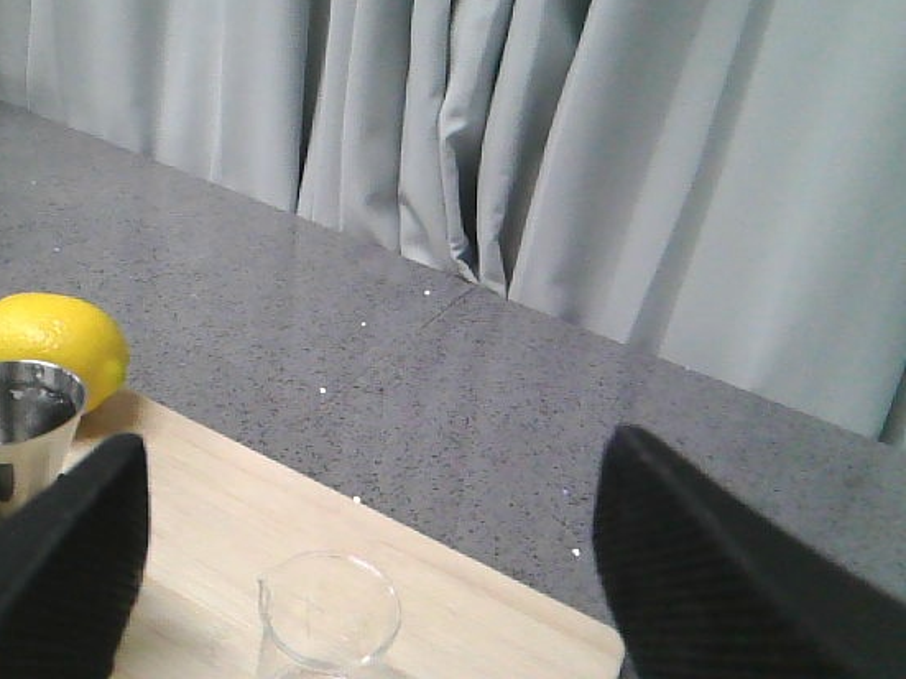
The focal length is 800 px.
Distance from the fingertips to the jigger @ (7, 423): 20.5 cm.
